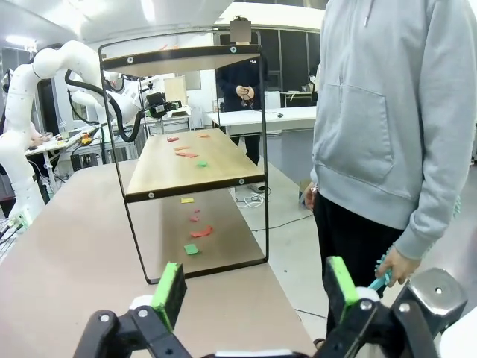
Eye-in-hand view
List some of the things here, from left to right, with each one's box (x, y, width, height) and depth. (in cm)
- white table: [25, 125, 74, 68]; 212.6 cm
- white table: [74, 136, 65, 28]; 214.4 cm
- green paper piece: [184, 244, 16, 11]; 48.8 cm
- red paper piece: [190, 225, 23, 13]; 55.4 cm
- white table: [205, 106, 111, 30]; 192.2 cm
- white table: [280, 91, 32, 16]; 552.8 cm

